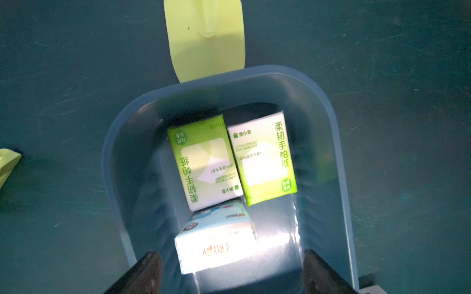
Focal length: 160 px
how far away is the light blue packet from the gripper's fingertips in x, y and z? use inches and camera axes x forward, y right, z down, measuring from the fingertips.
(0.7, -0.4, 0.2)
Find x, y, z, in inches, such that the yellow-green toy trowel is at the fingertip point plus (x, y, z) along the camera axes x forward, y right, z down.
(2.2, -1.0, -6.0)
